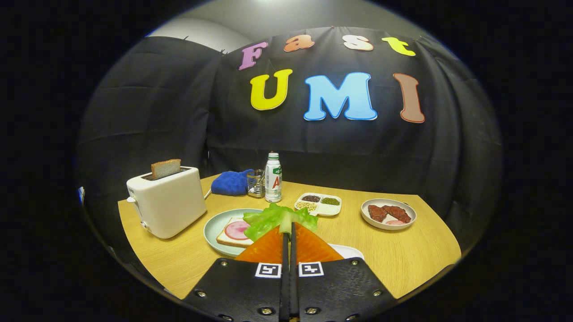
The distance from the camera to the spot at pixel (x=301, y=271) comes out to 6.1 cm.
The depth of the spot at pixel (x=221, y=123) is 96.8 cm.
The spot at pixel (x=296, y=75) is at a depth of 68.2 cm.
From the camera's viewpoint, the closer of the spot at pixel (x=244, y=226) and the spot at pixel (x=275, y=202) is the spot at pixel (x=244, y=226).
The spot at pixel (x=273, y=126) lies at roughly 79.3 cm from the camera.
The spot at pixel (x=172, y=156) has a depth from the camera of 81.2 cm.
